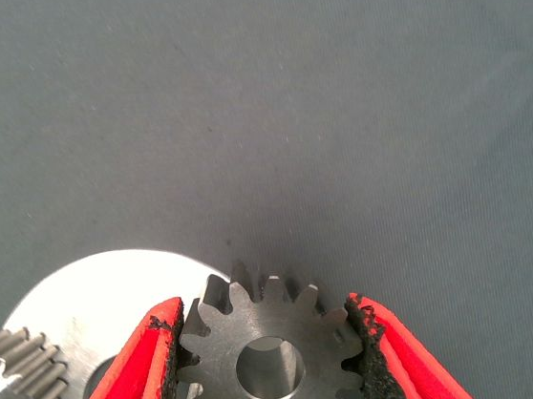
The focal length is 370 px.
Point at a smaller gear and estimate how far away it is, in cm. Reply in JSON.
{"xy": [270, 363], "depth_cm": 8.6}
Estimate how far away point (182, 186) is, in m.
0.159
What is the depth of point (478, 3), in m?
0.155
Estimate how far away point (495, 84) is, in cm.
15.6
